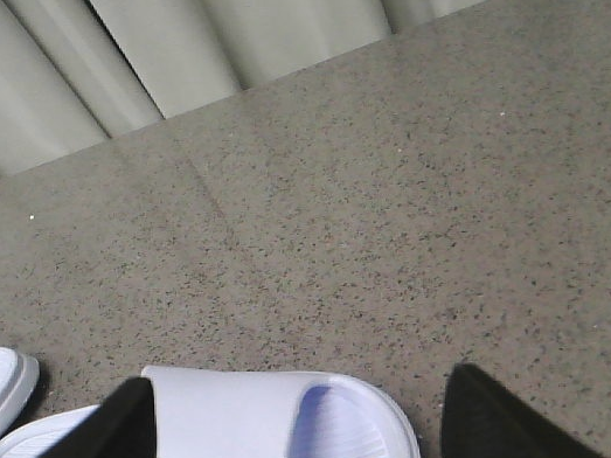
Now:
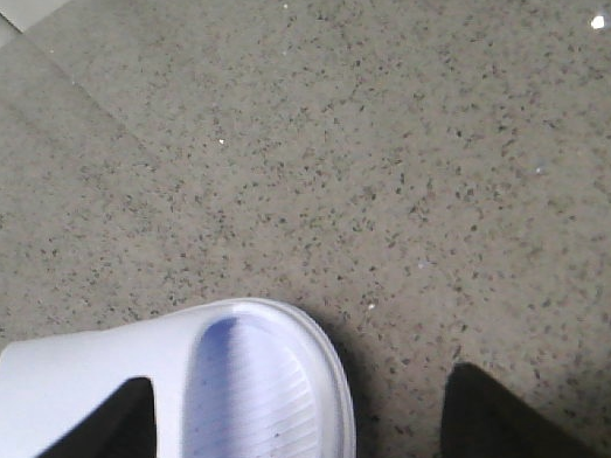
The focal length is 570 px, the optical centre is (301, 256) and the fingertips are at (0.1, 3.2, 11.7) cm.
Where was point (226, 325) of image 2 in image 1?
[319, 392]
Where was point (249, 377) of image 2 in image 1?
[333, 438]
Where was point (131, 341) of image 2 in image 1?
[248, 386]
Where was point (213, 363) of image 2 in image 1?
[302, 421]
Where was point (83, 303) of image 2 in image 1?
[188, 350]
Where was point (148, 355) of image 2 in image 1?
[262, 399]
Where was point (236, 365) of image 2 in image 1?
[322, 426]
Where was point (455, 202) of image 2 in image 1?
[523, 336]
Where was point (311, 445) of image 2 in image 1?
out of view
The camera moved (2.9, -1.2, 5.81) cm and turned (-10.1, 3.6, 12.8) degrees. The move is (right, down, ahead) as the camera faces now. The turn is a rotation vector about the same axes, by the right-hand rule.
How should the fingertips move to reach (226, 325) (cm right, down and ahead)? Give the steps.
In image 1: (319, 392)
Lens distortion: small
Corrected for the turn = (319, 392) rotated by (10.1, -3.6, -12.8) degrees = (301, 287)
Shift in x = 301 - 226 = 75 px
Pixels from centre = 301 - 301 = 0 px
Depth = (focal length × move right - pixels from centre × move ahead) / shift = (570 × 2.9 - 0 × 5.81) / 75 = (1653 - 0) / 75 = 1653 / 75 = 22.0 cm
Right of the camera = (x - centre x) × depth / focal length = (226 - 301) × 22.0 / 570 = -2.9 cm
Down from the camera = (y - centre y) × depth / focal length = (325 - 256) × 22.0 / 570 = 2.7 cm
Offset = (right, down, depth) - fingertips = (-2.9, 2.7, 22.0) - (0.1, 3.2, 11.7) = (-3.0, -0.5, 10.3) cm
Between the fingers? no
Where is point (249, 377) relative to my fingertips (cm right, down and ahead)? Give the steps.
In image 1: (333, 438)
Lens distortion: small
Corrected for the turn = (333, 438) rotated by (10.1, -3.6, -12.8) degrees = (324, 325)
Shift in x = 324 - 249 = 75 px
Pixels from centre = 324 - 301 = 23 px
Depth = (focal length × move right - pixels from centre × move ahead) / shift = (570 × 2.9 - 23 × 5.81) / 75 = (1653 - 133.63) / 75 = 1519.37 / 75 = 20.3 cm
Right of the camera = (x - centre x) × depth / focal length = (249 - 301) × 20.3 / 570 = -1.9 cm
Down from the camera = (y - centre y) × depth / focal length = (377 - 256) × 20.3 / 570 = 4.3 cm
Offset = (right, down, depth) - fingertips = (-1.9, 4.3, 20.3) - (0.1, 3.2, 11.7) = (-2.0, 1.1, 8.6) cm
Between the fingers? no
